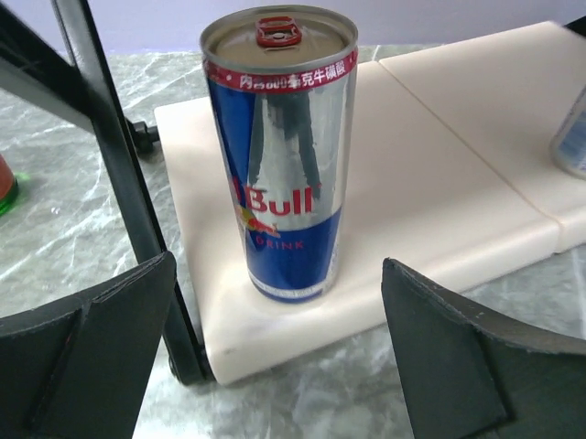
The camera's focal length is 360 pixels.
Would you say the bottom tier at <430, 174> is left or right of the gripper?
Right.
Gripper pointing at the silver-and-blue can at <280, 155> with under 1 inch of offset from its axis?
No.
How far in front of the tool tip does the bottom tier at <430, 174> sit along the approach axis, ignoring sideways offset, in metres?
0.115 metres.
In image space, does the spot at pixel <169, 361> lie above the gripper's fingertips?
No.
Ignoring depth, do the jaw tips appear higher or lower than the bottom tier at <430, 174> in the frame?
Lower.
